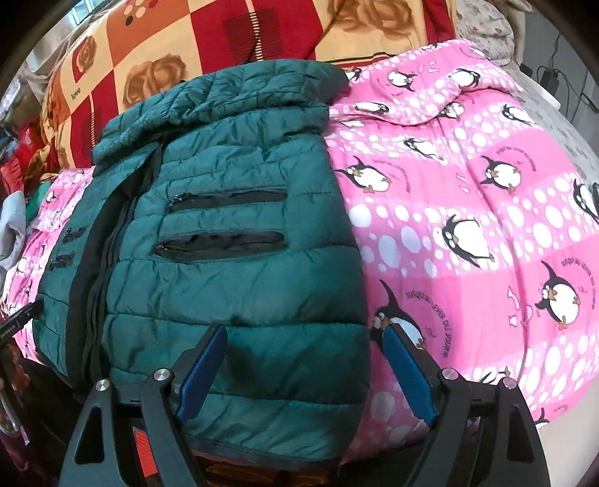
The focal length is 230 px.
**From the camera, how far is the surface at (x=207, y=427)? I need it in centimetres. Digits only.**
11

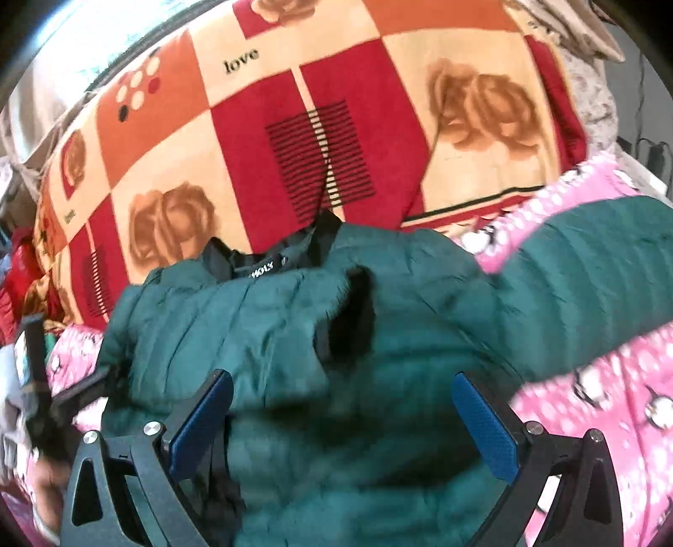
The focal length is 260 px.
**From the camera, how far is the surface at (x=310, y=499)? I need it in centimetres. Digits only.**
14

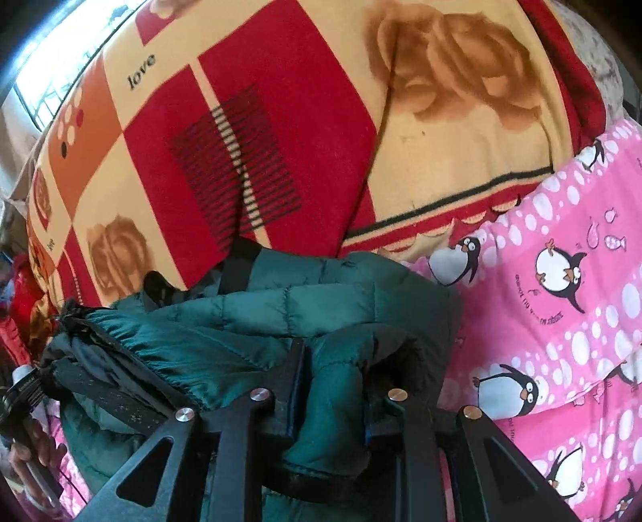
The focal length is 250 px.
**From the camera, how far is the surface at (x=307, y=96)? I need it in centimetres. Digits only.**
17

